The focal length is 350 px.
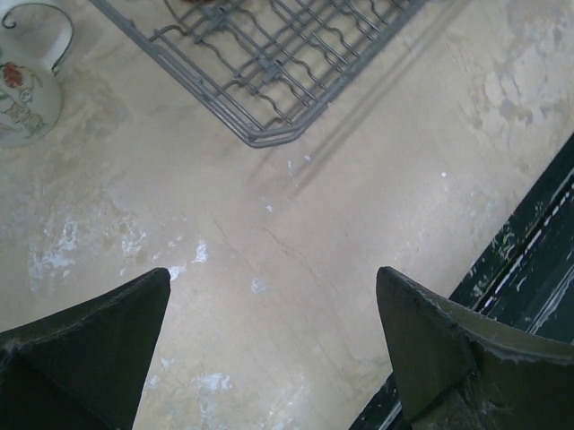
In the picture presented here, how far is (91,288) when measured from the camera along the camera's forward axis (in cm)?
35.6

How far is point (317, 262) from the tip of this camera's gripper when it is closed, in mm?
244

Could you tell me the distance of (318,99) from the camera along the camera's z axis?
0.390m

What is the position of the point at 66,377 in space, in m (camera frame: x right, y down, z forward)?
(-0.052, 0.037, 0.080)

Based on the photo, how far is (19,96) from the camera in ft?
0.988

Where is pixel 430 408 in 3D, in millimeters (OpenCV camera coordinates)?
(38, 52, 94)

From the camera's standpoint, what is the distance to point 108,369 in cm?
9.8

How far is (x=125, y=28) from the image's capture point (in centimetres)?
31.1

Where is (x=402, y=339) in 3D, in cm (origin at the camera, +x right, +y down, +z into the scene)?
(3.7, 4.1, 11.7)

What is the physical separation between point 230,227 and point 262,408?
0.648ft

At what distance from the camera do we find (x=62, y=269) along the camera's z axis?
1.160ft

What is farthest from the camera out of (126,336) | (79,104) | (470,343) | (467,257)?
(467,257)

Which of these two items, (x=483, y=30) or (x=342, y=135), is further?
(x=483, y=30)

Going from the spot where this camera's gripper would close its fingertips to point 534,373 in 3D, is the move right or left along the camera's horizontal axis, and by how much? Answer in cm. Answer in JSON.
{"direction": "right", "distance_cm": 4.7}

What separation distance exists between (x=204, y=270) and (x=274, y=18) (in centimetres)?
29.6

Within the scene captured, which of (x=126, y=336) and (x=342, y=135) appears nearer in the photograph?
(x=126, y=336)

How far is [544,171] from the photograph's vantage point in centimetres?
43.3

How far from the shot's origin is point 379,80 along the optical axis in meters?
0.412

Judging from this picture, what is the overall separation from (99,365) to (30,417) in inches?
0.96

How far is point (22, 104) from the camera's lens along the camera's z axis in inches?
12.14

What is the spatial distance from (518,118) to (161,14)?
1.457ft

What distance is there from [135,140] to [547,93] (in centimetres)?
50.5

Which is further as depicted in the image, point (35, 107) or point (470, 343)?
point (35, 107)

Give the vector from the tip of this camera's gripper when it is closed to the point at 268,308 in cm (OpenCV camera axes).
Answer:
(-1.6, 7.3, 23.0)

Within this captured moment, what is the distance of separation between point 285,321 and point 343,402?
0.112 m

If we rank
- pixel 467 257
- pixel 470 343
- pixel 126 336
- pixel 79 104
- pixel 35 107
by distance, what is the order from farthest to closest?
pixel 467 257 > pixel 79 104 > pixel 35 107 > pixel 126 336 > pixel 470 343

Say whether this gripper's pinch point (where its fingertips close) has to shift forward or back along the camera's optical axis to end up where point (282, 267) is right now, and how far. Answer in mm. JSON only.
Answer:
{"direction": "forward", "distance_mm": 234}
